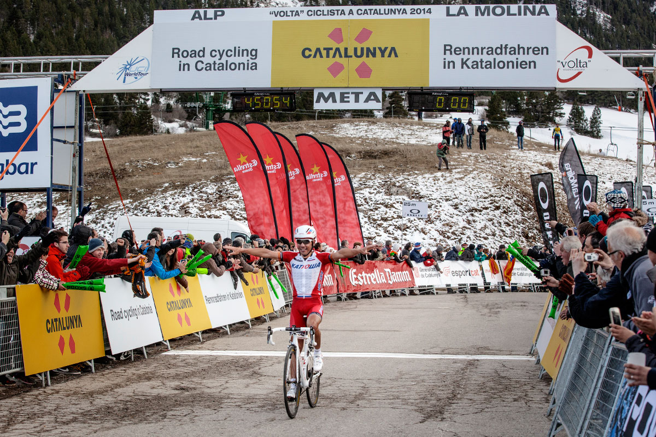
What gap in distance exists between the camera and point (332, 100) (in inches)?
760

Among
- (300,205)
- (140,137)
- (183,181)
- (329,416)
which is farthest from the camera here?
(140,137)

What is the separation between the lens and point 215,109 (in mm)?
28781

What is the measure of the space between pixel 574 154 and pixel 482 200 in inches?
1102

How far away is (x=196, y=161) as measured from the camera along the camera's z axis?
55.7 meters

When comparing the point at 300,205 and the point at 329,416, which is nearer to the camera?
the point at 329,416

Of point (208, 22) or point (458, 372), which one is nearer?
point (458, 372)

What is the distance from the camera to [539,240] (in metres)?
42.7

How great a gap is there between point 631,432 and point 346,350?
7.42 metres

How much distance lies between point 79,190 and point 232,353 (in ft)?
34.7

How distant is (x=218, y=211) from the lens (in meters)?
42.0

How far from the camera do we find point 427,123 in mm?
76500

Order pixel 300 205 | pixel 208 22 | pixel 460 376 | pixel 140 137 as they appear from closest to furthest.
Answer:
pixel 460 376 < pixel 208 22 < pixel 300 205 < pixel 140 137

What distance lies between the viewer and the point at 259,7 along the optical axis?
20359 mm

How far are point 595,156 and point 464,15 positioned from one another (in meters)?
50.2

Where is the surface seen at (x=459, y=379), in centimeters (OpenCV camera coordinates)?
(174, 214, 839)

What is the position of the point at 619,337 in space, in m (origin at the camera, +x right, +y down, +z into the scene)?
(1.68, 0.69, 3.64)

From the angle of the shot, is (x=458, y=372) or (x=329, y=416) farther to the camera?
(x=458, y=372)

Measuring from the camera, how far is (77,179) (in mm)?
18844

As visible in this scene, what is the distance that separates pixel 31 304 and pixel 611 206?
7.92 m

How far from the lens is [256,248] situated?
7578 mm

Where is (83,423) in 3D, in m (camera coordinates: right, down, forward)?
(-2.38, 2.00, 6.17)

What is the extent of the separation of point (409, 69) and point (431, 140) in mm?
46114
